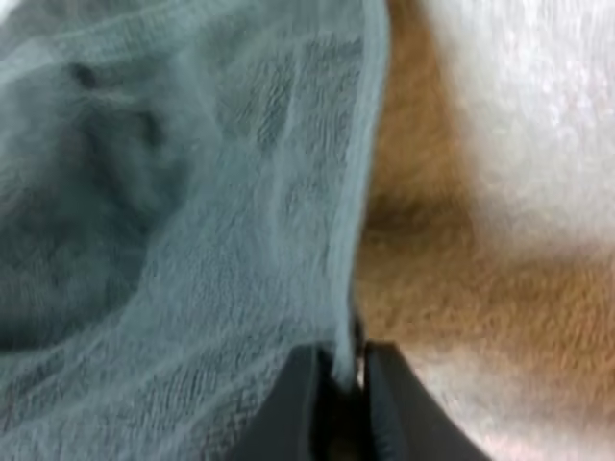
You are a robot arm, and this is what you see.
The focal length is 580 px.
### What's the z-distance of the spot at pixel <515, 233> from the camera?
I'd say 8.5 inches.

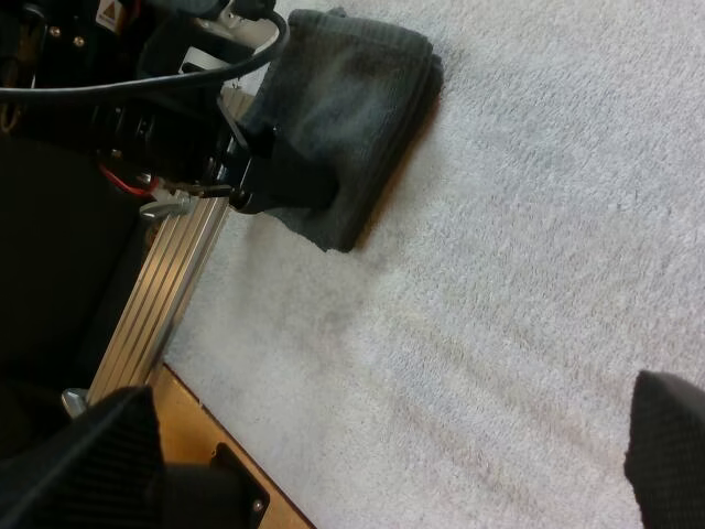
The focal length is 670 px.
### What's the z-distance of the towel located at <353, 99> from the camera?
I'd say 17.7 inches.

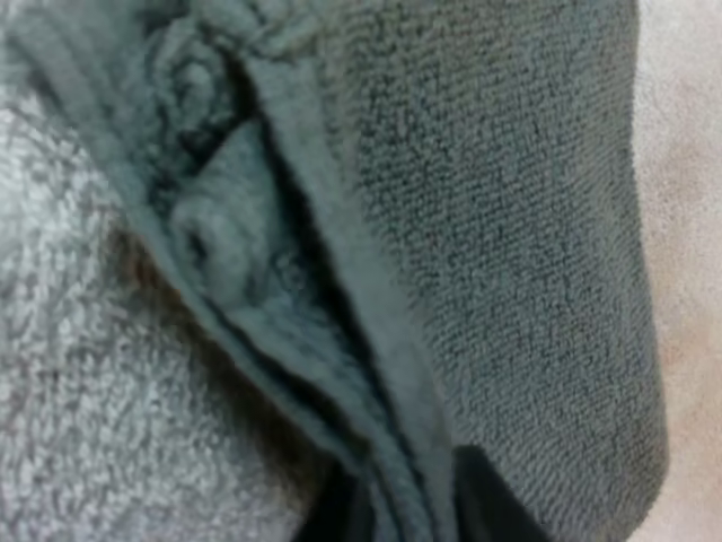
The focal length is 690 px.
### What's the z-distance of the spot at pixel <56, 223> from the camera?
I'd say 3.2 inches.

